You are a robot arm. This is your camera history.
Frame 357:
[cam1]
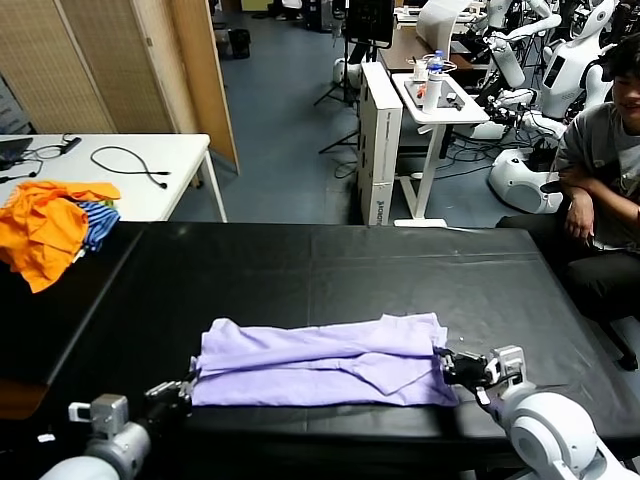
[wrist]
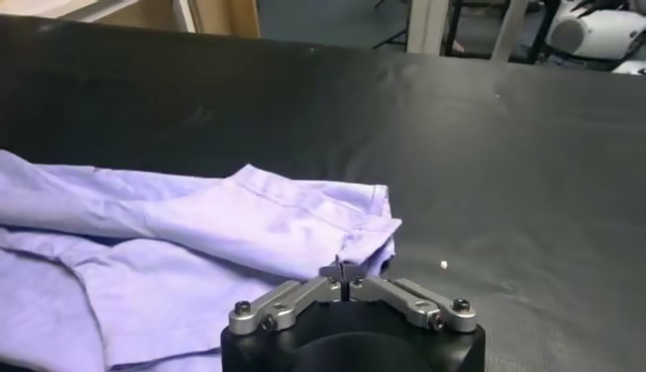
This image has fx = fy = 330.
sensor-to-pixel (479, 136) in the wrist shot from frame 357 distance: 372 mm
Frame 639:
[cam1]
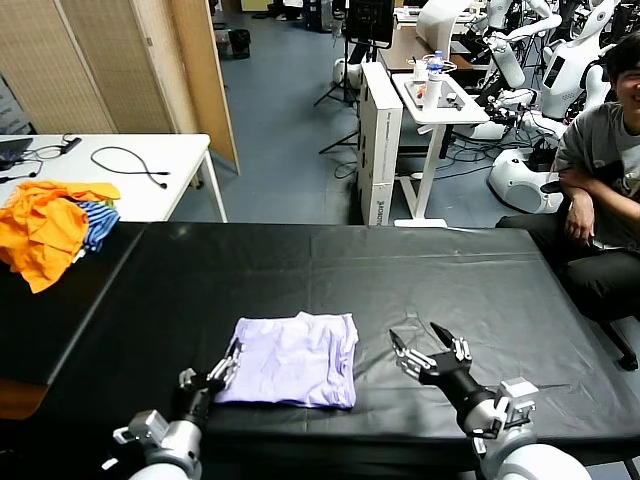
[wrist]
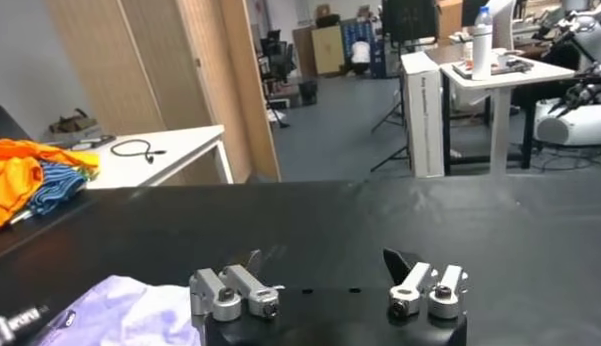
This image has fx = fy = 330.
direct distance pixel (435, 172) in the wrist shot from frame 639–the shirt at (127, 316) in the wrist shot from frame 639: 1207 mm
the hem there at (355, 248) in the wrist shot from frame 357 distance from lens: 252 mm
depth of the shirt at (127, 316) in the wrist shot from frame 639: 371 mm
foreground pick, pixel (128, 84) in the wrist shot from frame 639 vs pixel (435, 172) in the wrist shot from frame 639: pixel (435, 172) in the wrist shot from frame 639
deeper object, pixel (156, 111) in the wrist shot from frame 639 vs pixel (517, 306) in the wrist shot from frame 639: pixel (156, 111) in the wrist shot from frame 639
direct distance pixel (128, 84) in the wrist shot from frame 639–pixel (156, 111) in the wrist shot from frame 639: 253 mm
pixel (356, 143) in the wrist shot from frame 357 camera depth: 370 mm
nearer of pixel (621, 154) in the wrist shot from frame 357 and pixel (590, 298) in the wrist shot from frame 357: pixel (590, 298) in the wrist shot from frame 357
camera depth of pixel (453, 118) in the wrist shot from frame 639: 3275 mm
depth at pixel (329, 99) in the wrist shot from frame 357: 433 mm
